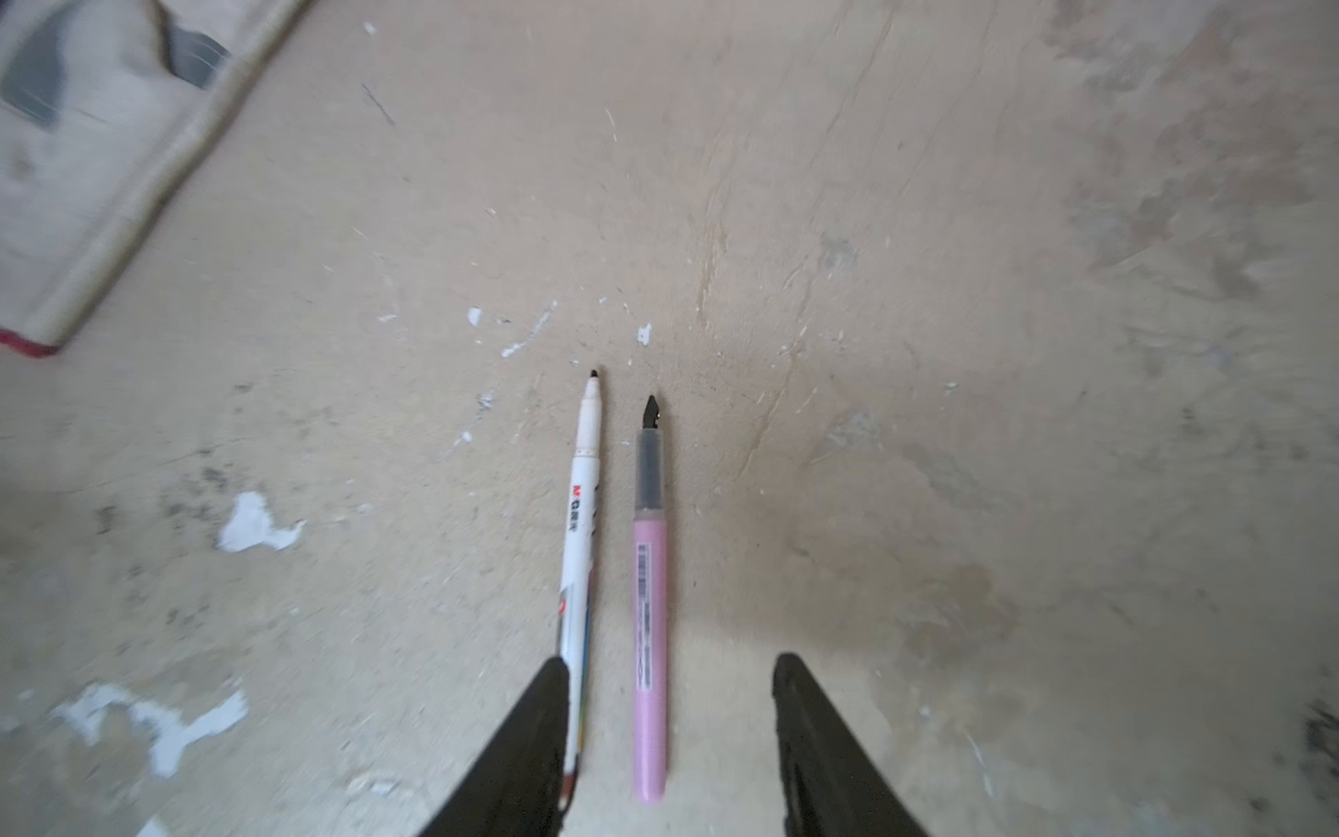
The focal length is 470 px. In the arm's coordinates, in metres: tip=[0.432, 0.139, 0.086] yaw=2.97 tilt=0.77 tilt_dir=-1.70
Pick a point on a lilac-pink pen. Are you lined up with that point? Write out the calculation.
Lilac-pink pen: at (648, 623)
Where the gripper would land, going straight down: (676, 640)
Error right in the picture ≈ -0.009 m
Error up in the picture ≈ 0.007 m
Picture right, in the arm's axes = (cos(yaw), sin(yaw)) = (cos(2.97), sin(2.97)) = (-0.985, 0.171)
Picture up, in the arm's axes = (-sin(yaw), cos(yaw)) = (-0.171, -0.985)
Move = error right × picture right + error up × picture up = -0.009 × (-0.985, 0.171) + 0.007 × (-0.171, -0.985) = (0.008, -0.008) m
Target = tip + move = (0.432, 0.139) + (0.008, -0.008) = (0.440, 0.131) m
Distance to move = √(0.008² + (-0.008)²) = 0.011 m
Lined up (within 0.02 m)? 0.011 < 0.02, so yes
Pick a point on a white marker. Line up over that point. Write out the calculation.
White marker: at (579, 537)
Where the gripper would land, going straight down: (676, 640)
Error right in the picture ≈ -0.034 m
Error up in the picture ≈ 0.032 m
Picture right, in the arm's axes = (cos(yaw), sin(yaw)) = (cos(2.97), sin(2.97)) = (-0.985, 0.171)
Picture up, in the arm's axes = (-sin(yaw), cos(yaw)) = (-0.171, -0.985)
Move = error right × picture right + error up × picture up = -0.034 × (-0.985, 0.171) + 0.032 × (-0.171, -0.985) = (0.028, -0.037) m
Target = tip + move = (0.432, 0.139) + (0.028, -0.037) = (0.460, 0.102) m
Distance to move = √(0.028² + (-0.037)²) = 0.046 m
Already lined up (within 0.02 m)? 0.046 ≥ 0.02, so no
